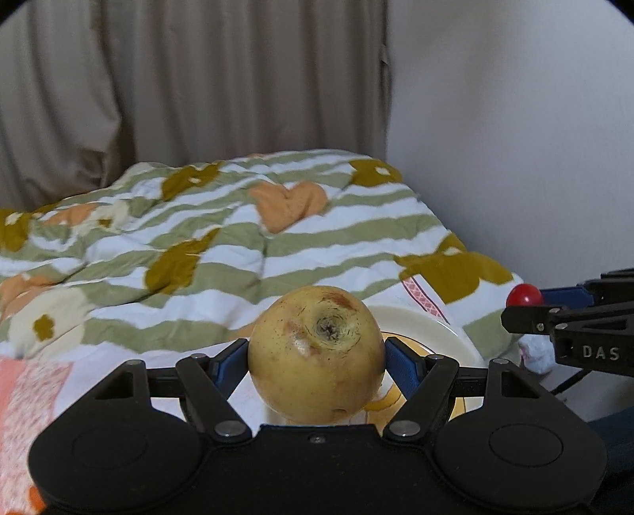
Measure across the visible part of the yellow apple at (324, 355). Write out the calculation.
Physical span ~ 6.2 cm
Edge pixels: (248, 355), (384, 355)
Span in the image = 384 - 248 = 136 px
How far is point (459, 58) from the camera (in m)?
0.63
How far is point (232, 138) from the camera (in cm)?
114.5
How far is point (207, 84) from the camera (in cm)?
94.1
